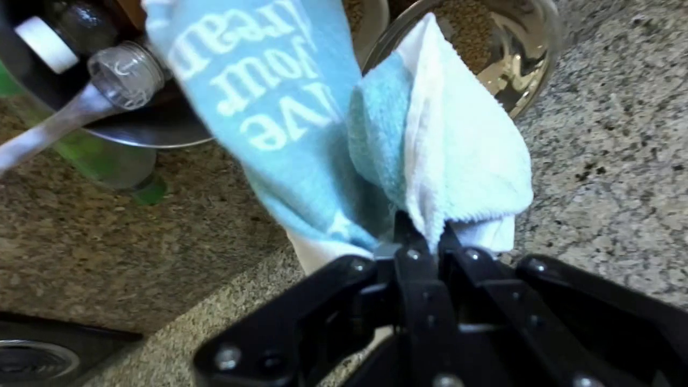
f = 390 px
**Question:** What's the depth of point (x=98, y=155) in this frame?
**Answer:** 41.1 centimeters

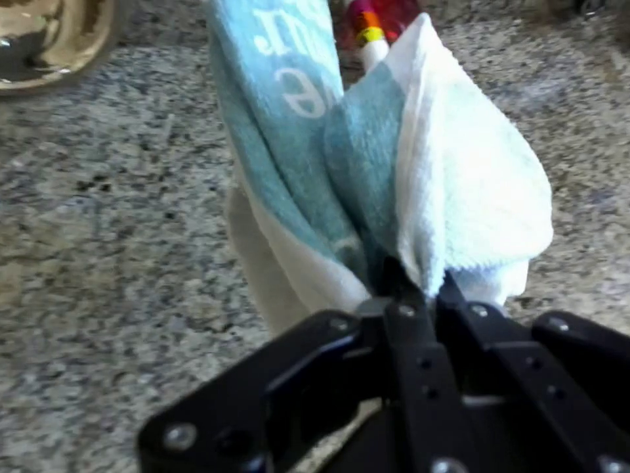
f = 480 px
**Question:** What's the depth of point (x=25, y=428) in this frame?
**Answer:** 36.0 centimeters

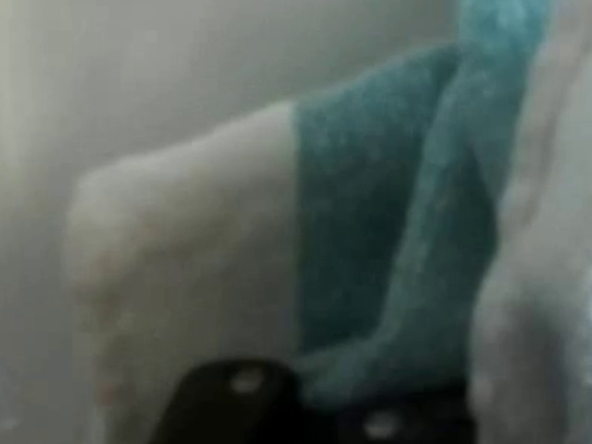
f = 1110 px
**Question:** What's the depth of point (x=308, y=67) in this frame?
**Answer:** 15.8 centimeters

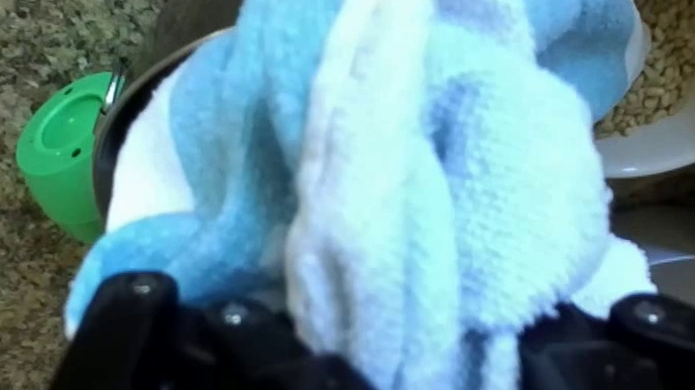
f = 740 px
**Question:** What's the depth of point (x=377, y=18) in this frame?
**Answer:** 12.4 centimeters

